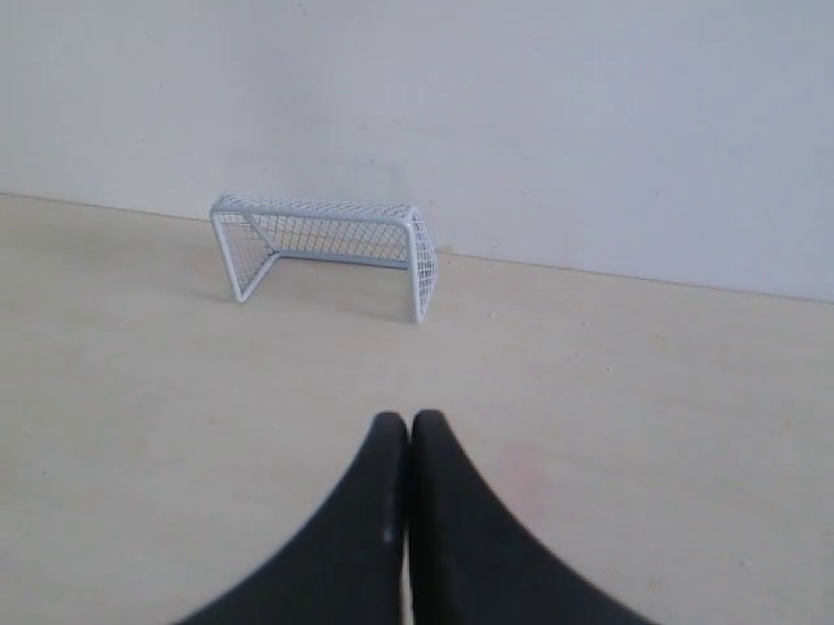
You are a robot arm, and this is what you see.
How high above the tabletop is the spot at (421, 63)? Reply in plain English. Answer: It's 22.0 cm up.
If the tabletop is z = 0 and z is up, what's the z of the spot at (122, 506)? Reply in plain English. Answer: Its height is 0.0 cm.
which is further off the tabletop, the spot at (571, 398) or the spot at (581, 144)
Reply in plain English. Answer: It's the spot at (581, 144).
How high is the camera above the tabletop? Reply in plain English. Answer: The camera is at 42.7 cm.
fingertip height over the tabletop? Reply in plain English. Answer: The tips are 32.7 cm up.
